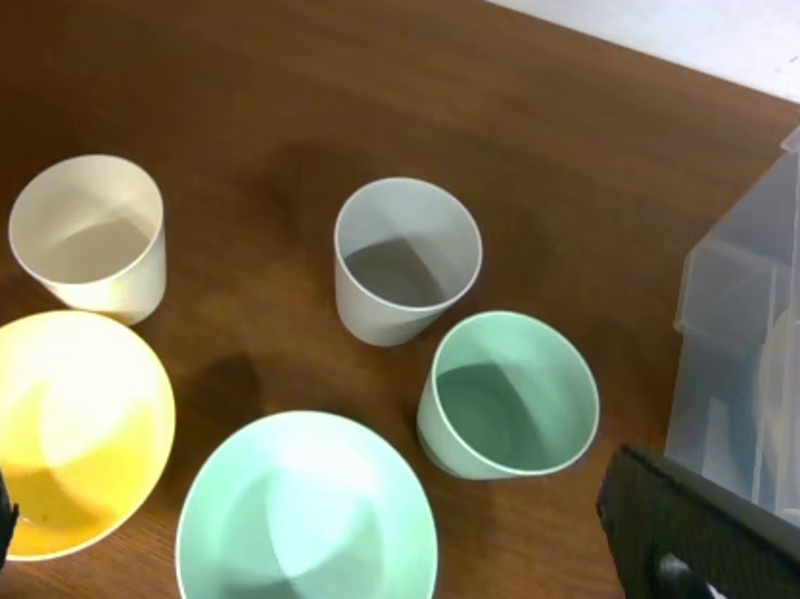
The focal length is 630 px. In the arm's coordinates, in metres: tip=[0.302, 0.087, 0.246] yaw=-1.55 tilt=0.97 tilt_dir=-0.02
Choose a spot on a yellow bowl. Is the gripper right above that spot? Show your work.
Yellow bowl: at (52, 396)
Going straight down, the gripper lands at: (277, 570)
Gap right in the image ≈ -0.130 m
Gap up in the image ≈ 0.087 m
Image right, in the arm's axes = (cos(yaw), sin(yaw)) = (cos(-1.55), sin(-1.55)) = (0.021, -1.000)
Image up, in the arm's axes = (-sin(yaw), cos(yaw)) = (1.000, 0.021)
Move = gap right × image right + gap up × image up = -0.130 × (0.021, -1.000) + 0.087 × (1.000, 0.021) = (0.084, 0.132) m
New position = tip + move = (0.302, 0.087) + (0.084, 0.132) = (0.386, 0.219) m
Distance to move = √(0.084² + 0.132²) = 0.156 m
Lined up (within 0.02 m)? 0.156 ≥ 0.02, so no
